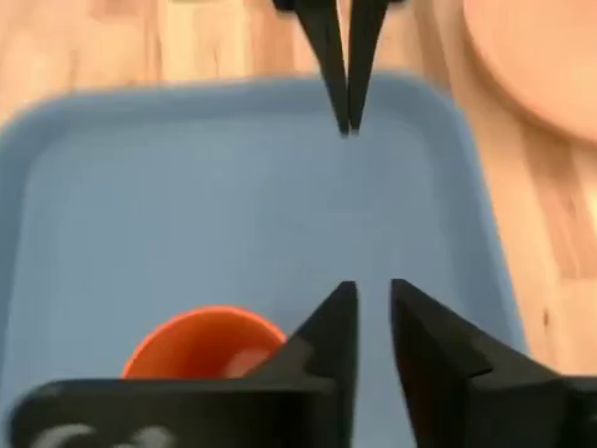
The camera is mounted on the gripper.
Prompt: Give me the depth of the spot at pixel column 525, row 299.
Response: 25.4 centimeters

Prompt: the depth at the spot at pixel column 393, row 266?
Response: 26.6 centimeters

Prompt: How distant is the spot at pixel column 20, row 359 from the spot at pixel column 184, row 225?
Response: 12.6 centimeters

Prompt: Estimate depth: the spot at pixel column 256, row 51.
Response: 32.3 centimeters

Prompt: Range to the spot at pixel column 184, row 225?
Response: 28.2 centimeters

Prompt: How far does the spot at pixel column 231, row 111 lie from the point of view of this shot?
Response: 30.7 centimeters

